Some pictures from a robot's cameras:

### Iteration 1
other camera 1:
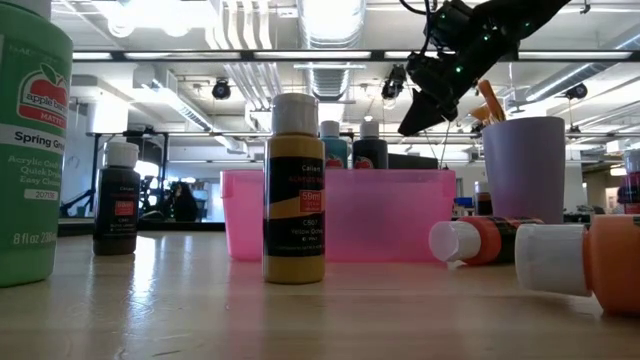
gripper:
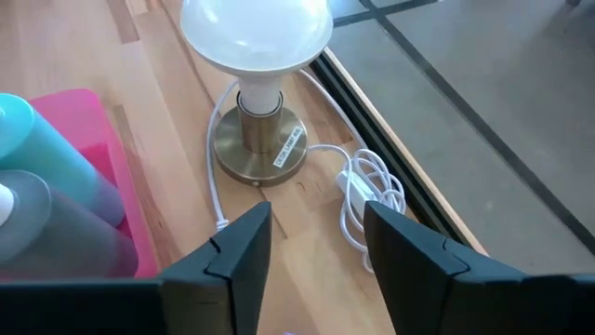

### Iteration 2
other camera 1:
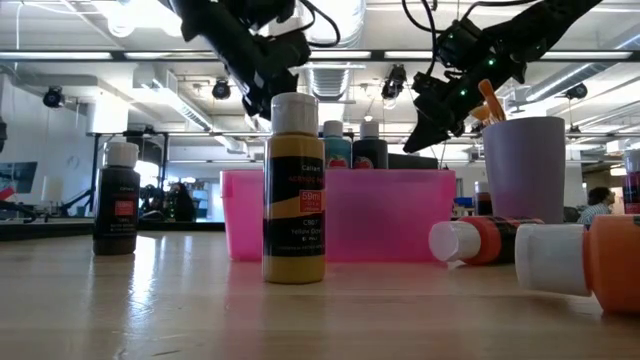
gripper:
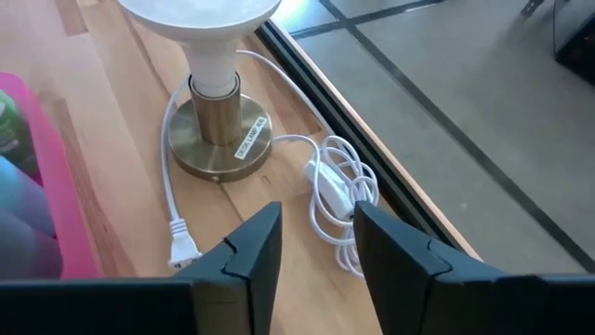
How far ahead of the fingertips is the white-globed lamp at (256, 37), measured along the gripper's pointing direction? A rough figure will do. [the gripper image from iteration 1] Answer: Roughly 9 centimeters
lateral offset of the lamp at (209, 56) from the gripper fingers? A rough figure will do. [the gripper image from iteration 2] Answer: 7 centimeters left
